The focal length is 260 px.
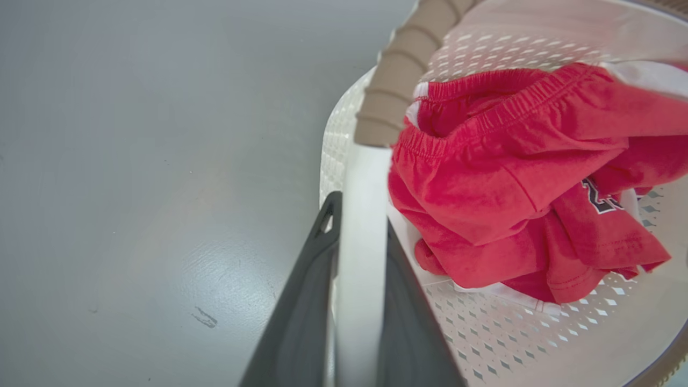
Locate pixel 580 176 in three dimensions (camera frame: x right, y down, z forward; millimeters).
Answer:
(140, -5, 149)

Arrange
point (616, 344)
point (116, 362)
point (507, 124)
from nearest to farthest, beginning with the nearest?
point (507, 124) → point (616, 344) → point (116, 362)

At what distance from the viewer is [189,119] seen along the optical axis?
0.603ft

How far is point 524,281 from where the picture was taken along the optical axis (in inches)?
8.42

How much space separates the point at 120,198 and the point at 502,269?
286mm

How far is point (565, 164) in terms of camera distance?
148mm

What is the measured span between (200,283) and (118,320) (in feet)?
0.229

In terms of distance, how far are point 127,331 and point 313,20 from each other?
0.940 feet

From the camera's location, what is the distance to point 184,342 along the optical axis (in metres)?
0.219

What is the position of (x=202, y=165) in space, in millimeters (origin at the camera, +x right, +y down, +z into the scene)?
(-103, -14, 194)

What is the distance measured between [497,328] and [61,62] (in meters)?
0.357

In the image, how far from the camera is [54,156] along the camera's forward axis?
0.542 feet

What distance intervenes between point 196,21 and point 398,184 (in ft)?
0.569

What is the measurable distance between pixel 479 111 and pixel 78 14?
25.4cm

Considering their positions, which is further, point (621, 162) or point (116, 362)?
point (116, 362)

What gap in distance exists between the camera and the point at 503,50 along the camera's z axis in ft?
0.433

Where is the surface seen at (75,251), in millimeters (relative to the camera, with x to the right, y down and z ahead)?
(-194, 49, 182)

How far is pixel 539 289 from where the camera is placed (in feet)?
0.689

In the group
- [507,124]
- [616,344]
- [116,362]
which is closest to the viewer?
[507,124]

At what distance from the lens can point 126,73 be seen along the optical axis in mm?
167

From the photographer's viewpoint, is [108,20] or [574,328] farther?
[574,328]

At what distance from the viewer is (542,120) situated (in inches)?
5.44

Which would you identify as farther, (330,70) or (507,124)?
(330,70)
